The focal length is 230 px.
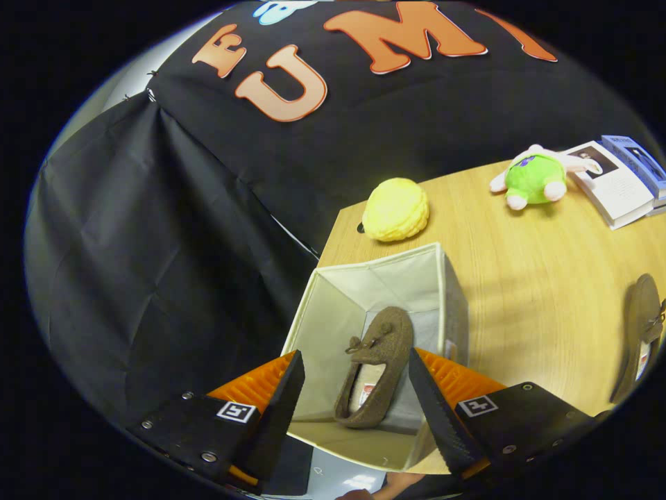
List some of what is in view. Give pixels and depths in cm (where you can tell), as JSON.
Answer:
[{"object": "yellow knobbly ball", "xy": [396, 208], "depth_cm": 44.3}, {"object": "small bow", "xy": [386, 329], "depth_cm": 31.6}, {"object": "pale fabric storage box", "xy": [438, 274]}, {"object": "wooden table", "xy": [542, 278], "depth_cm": 23.8}]

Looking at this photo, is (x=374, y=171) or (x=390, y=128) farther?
(x=374, y=171)

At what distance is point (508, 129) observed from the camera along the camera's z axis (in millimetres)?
405

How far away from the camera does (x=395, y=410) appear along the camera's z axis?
0.241m

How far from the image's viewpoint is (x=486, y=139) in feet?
1.538

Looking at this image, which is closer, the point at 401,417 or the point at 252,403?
the point at 252,403

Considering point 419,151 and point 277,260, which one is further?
point 277,260

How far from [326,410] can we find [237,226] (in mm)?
812

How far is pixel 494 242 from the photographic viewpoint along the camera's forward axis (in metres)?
0.345

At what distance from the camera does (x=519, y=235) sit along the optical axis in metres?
0.314

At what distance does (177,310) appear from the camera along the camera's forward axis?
61.8 cm

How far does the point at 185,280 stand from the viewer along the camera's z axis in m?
0.672

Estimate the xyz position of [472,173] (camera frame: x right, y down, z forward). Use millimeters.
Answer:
(380, -250, 516)

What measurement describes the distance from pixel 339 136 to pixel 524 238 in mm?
614

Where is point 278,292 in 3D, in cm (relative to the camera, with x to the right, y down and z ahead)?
(-23.4, 20.2, 93.6)

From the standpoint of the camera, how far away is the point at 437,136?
53.2 cm

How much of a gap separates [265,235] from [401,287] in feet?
2.455

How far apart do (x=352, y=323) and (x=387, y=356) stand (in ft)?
0.306
